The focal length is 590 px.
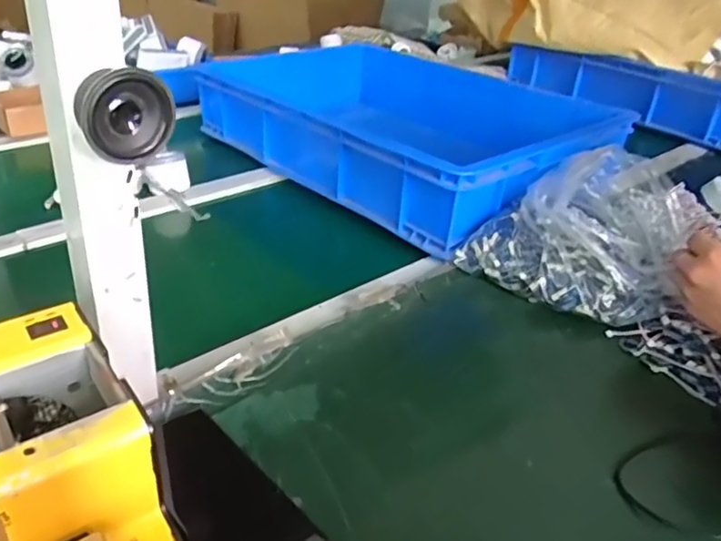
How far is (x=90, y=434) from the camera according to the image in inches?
10.81

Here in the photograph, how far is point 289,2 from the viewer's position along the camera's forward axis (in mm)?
2309

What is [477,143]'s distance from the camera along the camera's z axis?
104.4 centimetres

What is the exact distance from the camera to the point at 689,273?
0.571 meters

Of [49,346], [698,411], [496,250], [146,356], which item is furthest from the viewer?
[496,250]

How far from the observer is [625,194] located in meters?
0.789

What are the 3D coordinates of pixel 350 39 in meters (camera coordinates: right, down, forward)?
(-0.031, -0.645, 1.658)

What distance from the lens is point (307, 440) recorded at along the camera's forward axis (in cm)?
47.0

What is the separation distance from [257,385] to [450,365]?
0.619 feet

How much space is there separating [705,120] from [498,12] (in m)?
0.528

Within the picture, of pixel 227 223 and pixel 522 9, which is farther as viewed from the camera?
pixel 522 9

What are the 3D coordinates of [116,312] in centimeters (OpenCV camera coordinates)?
(-17.3, 3.0, 40.9)

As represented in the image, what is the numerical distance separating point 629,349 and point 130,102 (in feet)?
1.703

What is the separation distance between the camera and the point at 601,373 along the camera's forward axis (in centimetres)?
60.4

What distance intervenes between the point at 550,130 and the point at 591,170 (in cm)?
23.1

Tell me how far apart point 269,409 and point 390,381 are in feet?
0.381

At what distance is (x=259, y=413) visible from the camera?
489 millimetres

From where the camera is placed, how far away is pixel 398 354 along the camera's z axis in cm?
57.2

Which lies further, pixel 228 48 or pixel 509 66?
pixel 228 48

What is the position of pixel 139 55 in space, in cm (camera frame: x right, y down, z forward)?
(-42.6, -41.6, 111.2)

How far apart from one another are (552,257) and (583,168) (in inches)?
4.86

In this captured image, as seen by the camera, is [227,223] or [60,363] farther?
[227,223]

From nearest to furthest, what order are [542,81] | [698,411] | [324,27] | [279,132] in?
[698,411]
[279,132]
[542,81]
[324,27]
